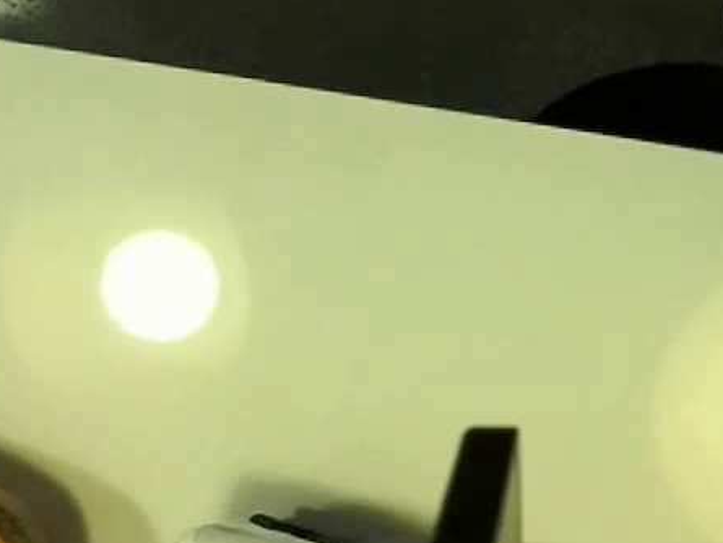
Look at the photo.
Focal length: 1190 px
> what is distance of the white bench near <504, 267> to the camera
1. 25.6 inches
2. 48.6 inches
1.
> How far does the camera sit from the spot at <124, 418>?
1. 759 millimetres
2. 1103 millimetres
1.
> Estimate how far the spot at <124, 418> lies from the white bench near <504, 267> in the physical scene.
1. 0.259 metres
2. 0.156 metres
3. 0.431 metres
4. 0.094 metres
1.
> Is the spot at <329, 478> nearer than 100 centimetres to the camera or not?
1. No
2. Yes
2.
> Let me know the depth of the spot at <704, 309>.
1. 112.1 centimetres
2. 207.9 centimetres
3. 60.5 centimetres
3.
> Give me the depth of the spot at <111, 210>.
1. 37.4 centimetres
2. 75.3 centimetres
2.
